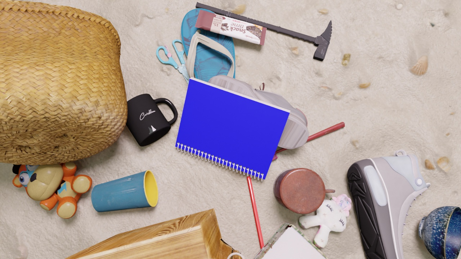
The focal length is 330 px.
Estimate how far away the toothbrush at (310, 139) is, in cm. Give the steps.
Opposite edges: (274, 156), (344, 122)
Real span across the view ≈ 17.2 cm
Span in the image = sqrt((344 - 274)^2 + (156 - 122)^2) = 78 px
Distance from the camera = focal length * real span / span in the image = 330 * 17.2 / 78 = 72.8 cm
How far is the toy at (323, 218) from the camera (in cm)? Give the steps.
Opposite edges: (303, 228), (347, 195)
Real span across the view ≈ 11.5 cm
Span in the image = sqrt((347 - 303)^2 + (228 - 195)^2) = 55 px
Distance from the camera = focal length * real span / span in the image = 330 * 11.5 / 55 = 69.0 cm
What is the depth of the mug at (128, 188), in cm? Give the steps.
Opposite edges: (91, 195), (158, 188)
Real span across the view ≈ 14.3 cm
Span in the image = sqrt((158 - 91)^2 + (195 - 188)^2) = 67 px
Distance from the camera = focal length * real span / span in the image = 330 * 14.3 / 67 = 70.4 cm
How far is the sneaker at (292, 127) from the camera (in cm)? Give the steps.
Opposite edges: (220, 75), (299, 146)
Real span across the view ≈ 22.9 cm
Span in the image = sqrt((299 - 220)^2 + (146 - 75)^2) = 106 px
Distance from the camera = focal length * real span / span in the image = 330 * 22.9 / 106 = 71.3 cm
